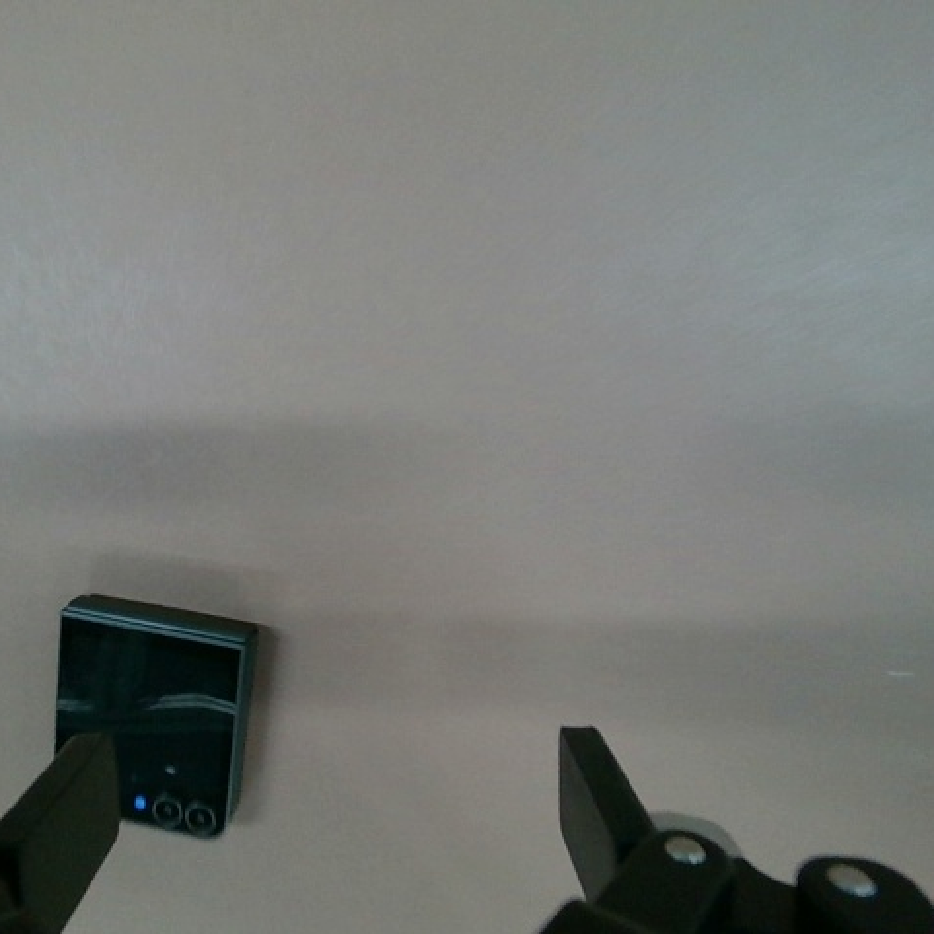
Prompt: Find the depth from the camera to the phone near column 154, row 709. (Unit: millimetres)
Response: About 269 millimetres.

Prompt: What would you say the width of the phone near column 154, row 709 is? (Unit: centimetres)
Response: About 7.1 centimetres.

